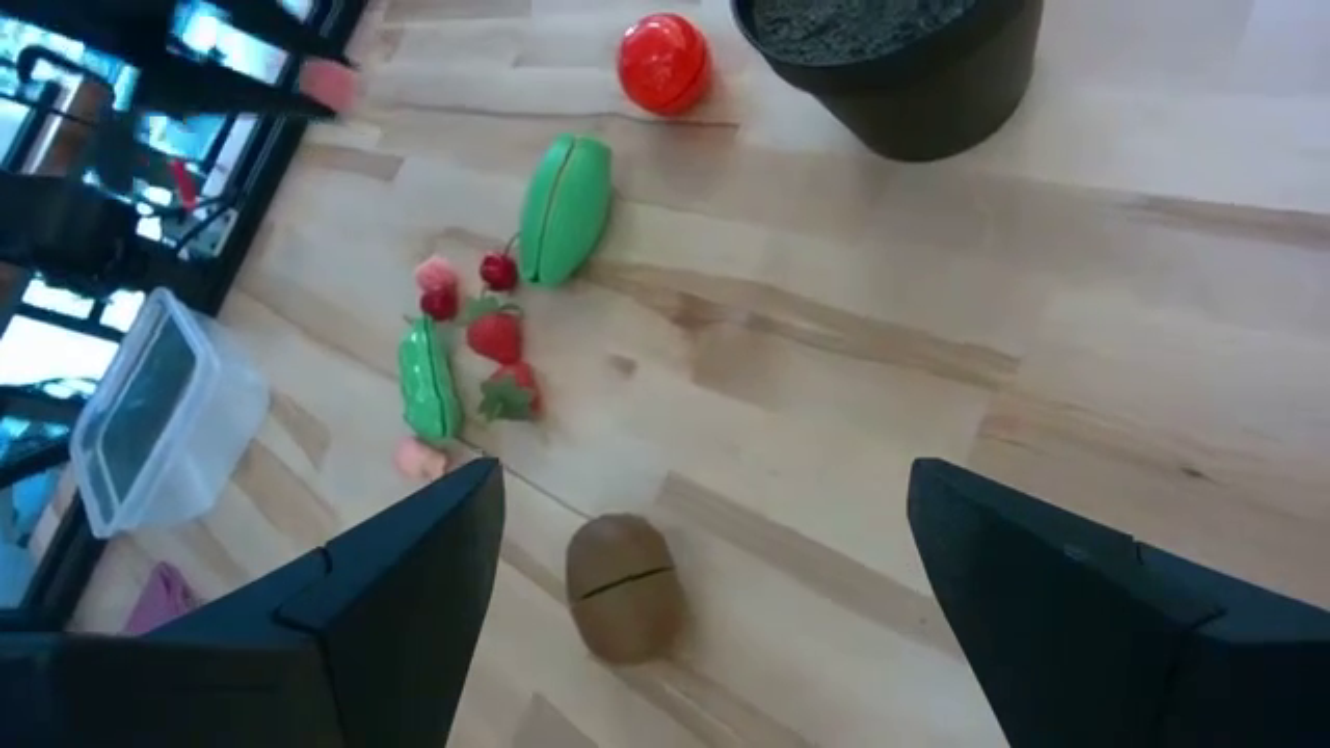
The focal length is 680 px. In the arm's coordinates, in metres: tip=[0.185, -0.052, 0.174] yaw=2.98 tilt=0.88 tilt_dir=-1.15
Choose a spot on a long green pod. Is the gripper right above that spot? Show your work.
Long green pod: at (431, 408)
Going straight down, the gripper lands at: (958, 557)
Offset right in the image ≈ -0.285 m
Offset up in the image ≈ 0.096 m
Image right, in the arm's axes = (cos(yaw), sin(yaw)) = (cos(2.98), sin(2.98)) = (-0.987, 0.161)
Image up, in the arm's axes = (-sin(yaw), cos(yaw)) = (-0.161, -0.987)
Move = offset right · image right + offset up · image up = -0.285 · (-0.987, 0.161) + 0.096 · (-0.161, -0.987) = (0.266, -0.141) m
Target = tip + move = (0.185, -0.052) + (0.266, -0.141) = (0.451, -0.193) m
Distance to move = √(0.266² + (-0.141)²) = 0.301 m
Lined up (within 0.02 m)? 0.301 ≥ 0.02, so no
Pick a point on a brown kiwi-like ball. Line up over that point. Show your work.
Brown kiwi-like ball: at (626, 591)
Going straight down, the gripper lands at: (958, 557)
Offset right in the image ≈ -0.125 m
Offset up in the image ≈ -0.011 m
Image right, in the arm's axes = (cos(yaw), sin(yaw)) = (cos(2.98), sin(2.98)) = (-0.987, 0.161)
Image up, in the arm's axes = (-sin(yaw), cos(yaw)) = (-0.161, -0.987)
Move = offset right · image right + offset up · image up = -0.125 · (-0.987, 0.161) + (-0.011) · (-0.161, -0.987) = (0.125, -0.009) m
Target = tip + move = (0.185, -0.052) + (0.125, -0.009) = (0.310, -0.061) m
Distance to move = √(0.125² + (-0.009)²) = 0.125 m
Lined up already (within 0.02 m)? 0.125 ≥ 0.02, so no
